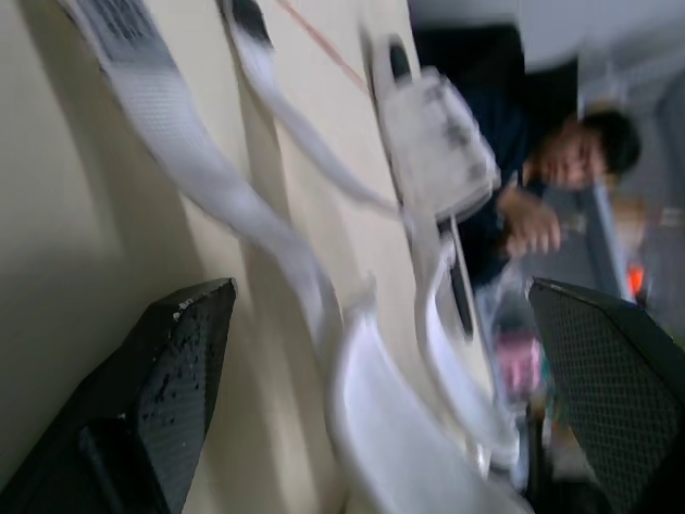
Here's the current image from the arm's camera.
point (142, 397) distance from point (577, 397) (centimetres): 7.7
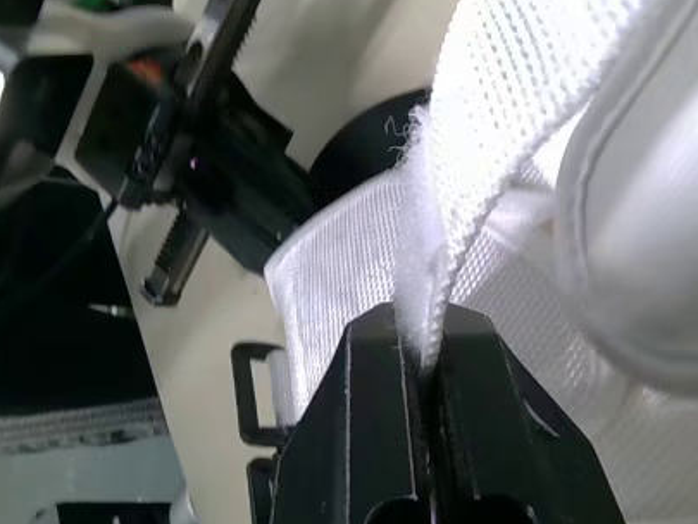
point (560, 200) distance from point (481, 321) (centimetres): 6.7
